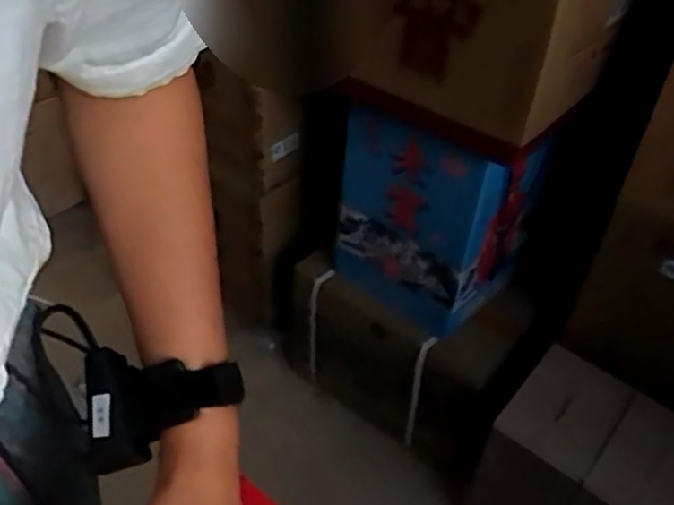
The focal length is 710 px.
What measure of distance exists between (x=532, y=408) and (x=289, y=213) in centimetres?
59.0

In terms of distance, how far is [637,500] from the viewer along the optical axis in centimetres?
108.8

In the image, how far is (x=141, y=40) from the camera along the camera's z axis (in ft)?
1.154

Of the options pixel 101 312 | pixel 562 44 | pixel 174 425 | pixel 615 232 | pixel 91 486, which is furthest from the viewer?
pixel 615 232

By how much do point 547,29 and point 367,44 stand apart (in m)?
0.326

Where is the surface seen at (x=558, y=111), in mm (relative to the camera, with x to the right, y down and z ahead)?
(277, -176, 876)

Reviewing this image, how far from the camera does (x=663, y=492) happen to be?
1073 millimetres

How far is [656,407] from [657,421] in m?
0.052

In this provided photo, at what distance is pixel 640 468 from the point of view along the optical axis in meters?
1.104

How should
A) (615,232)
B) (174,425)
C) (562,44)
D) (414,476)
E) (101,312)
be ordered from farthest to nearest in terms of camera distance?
(414,476)
(615,232)
(101,312)
(562,44)
(174,425)

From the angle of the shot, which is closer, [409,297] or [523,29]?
[523,29]

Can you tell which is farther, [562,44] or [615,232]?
[615,232]

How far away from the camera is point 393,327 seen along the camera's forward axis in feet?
4.438

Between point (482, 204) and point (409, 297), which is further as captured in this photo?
point (409, 297)

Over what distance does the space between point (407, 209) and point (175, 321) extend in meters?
0.815

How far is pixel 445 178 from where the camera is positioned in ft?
3.499

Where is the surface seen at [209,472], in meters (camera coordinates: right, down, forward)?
(-0.070, 0.120, 0.390)

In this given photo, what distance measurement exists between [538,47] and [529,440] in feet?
2.263

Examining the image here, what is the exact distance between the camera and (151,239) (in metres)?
0.405

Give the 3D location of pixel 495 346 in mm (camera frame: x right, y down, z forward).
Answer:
(298, 178, 1328)

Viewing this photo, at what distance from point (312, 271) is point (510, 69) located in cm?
70.0

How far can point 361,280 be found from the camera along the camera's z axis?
53.70 inches

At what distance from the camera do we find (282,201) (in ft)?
4.600
